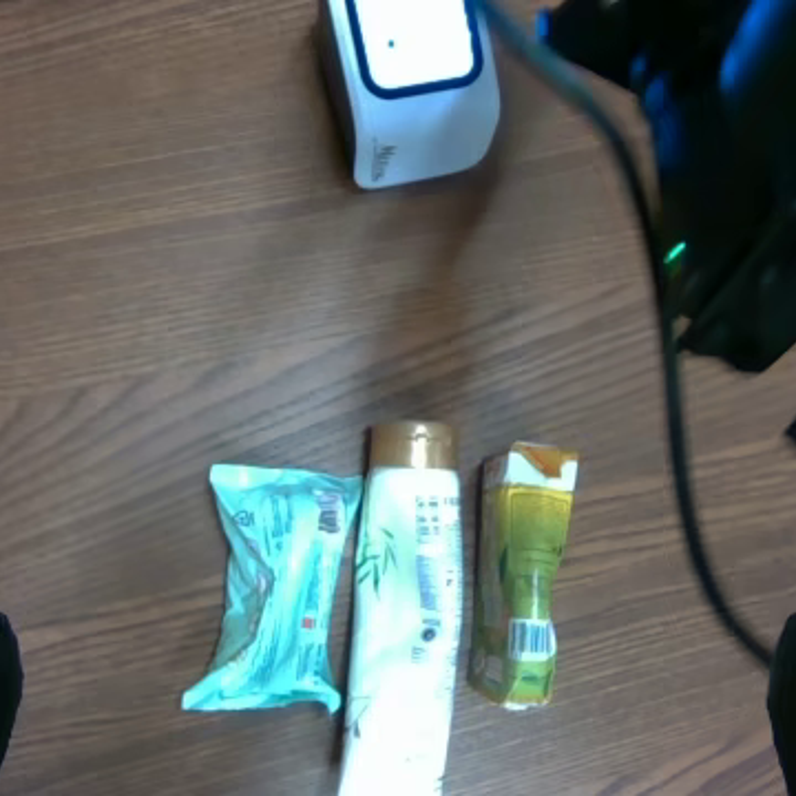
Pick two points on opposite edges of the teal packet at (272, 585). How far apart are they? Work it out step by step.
Real size ≈ 12.1 cm
Opposite edges: (260, 705), (284, 470)
Size in pixels = √((284 − 260)² + (705 − 470)²) = 236 px
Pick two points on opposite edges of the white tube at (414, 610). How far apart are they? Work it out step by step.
Real size ≈ 5.5 cm
Opposite edges: (355, 607), (461, 614)
Size in pixels = √((461 − 355)² + (614 − 607)²) = 106 px
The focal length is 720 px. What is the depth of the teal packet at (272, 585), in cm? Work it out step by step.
Depth = focal length × real size ÷ size in pixels = 720 × 12.1 ÷ 236 = 36.9 cm
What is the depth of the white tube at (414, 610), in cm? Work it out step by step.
Depth = focal length × real size ÷ size in pixels = 720 × 5.5 ÷ 106 = 37.4 cm
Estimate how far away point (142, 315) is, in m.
0.422
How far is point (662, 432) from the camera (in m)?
0.455
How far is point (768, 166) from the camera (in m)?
0.157
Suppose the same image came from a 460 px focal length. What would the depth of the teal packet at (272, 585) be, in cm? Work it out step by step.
Depth = focal length × real size ÷ size in pixels = 460 × 12.1 ÷ 236 = 23.6 cm
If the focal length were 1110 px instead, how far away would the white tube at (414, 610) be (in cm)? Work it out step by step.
Depth = focal length × real size ÷ size in pixels = 1110 × 5.5 ÷ 106 = 57.6 cm
